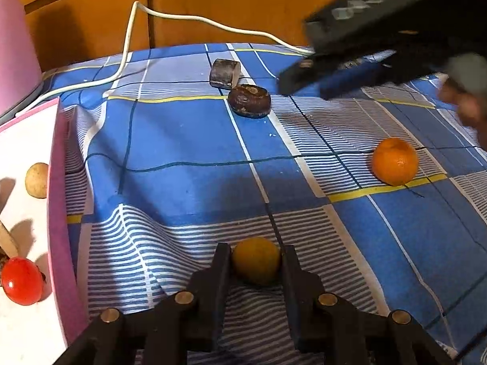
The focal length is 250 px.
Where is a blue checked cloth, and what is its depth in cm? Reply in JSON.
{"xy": [168, 176], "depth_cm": 16.2}
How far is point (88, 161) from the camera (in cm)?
14.5
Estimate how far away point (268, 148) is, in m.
0.20
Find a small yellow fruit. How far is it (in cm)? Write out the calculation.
Position in the image: (255, 255)
Endpoints: (249, 282), (262, 237)
Apparent span = √((262 − 249)² + (282 − 237)²) = 47 px
Real span ≈ 2.2 cm
Depth = focal length × real span / apparent span = 250 × 2.2 / 47 = 11.7 cm
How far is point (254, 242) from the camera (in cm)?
11.5
